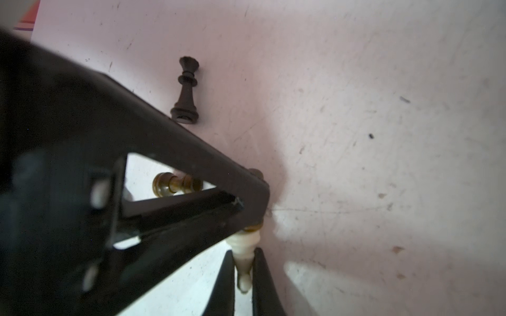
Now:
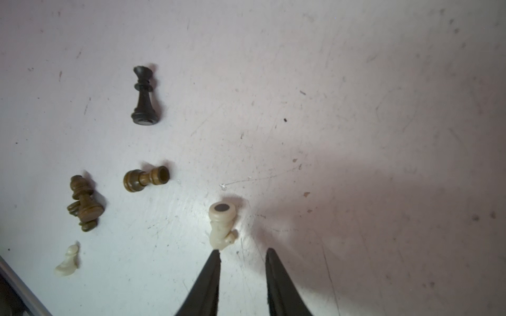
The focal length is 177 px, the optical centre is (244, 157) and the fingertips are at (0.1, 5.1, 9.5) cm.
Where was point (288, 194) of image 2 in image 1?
[365, 242]
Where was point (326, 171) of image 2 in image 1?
[439, 222]
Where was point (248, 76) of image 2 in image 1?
[318, 73]
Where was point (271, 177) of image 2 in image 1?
[339, 213]
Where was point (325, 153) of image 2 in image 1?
[438, 194]
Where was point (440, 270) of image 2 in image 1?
out of view
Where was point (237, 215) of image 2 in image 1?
[283, 254]
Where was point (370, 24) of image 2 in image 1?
out of view
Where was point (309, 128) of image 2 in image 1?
[412, 153]
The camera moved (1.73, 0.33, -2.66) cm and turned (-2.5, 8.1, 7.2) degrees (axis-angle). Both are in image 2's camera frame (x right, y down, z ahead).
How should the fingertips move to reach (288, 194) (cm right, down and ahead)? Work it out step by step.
Match in image 1: (365, 242)
Lens distortion: small
Without the rotation = (365, 242) rotated by (2.5, -8.1, -7.2) degrees = (338, 214)
Parallax in x = 338 - 288 = 50 px
Pixels from centre = 338 - 244 = 94 px
Depth = (focal length * move right - pixels from centre * move ahead) / parallax = (177 * 1.73 - 94 * (-2.66)) / 50 = (306.21 - (-250.04)) / 50 = 556.25 / 50 = 11.1 cm
Right of the camera ≈ 2.8 cm
Down from the camera ≈ 2.1 cm
From the fingertips = (right, down, depth) - fingertips = (2.8, 2.1, 11.1) - (0.1, 5.1, 9.5) = (2.7, -3.0, 1.6) cm
Between the fingers? no
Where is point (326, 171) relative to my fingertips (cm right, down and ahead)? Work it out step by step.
Match in image 1: (439, 222)
Lens distortion: small
Without the rotation = (439, 222) rotated by (2.5, -8.1, -7.2) degrees = (394, 186)
Parallax in x = 394 - 326 = 68 px
Pixels from centre = 394 - 244 = 150 px
Depth = (focal length * move right - pixels from centre * move ahead) / parallax = (177 * 1.73 - 150 * (-2.66)) / 68 = (306.21 - (-399)) / 68 = 705.21 / 68 = 10.4 cm
Right of the camera = (x - centre x) * depth / focal length = (326 - 244) * 10.4 / 177 = 4.8 cm
Down from the camera = (y - centre y) * depth / focal length = (171 - 157) * 10.4 / 177 = 0.8 cm
From the fingertips = (right, down, depth) - fingertips = (4.8, 0.8, 10.4) - (0.1, 5.1, 9.5) = (4.7, -4.3, 0.9) cm
Between the fingers? no
